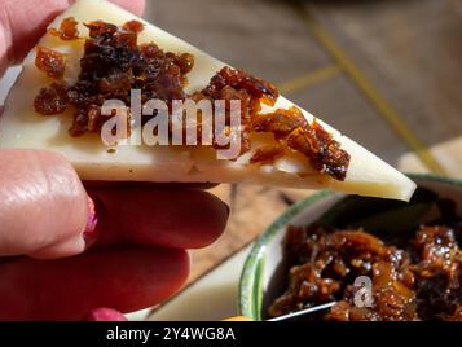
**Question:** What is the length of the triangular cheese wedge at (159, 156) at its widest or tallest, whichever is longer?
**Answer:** About 9.8 cm

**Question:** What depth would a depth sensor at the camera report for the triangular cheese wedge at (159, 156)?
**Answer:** About 26.7 cm

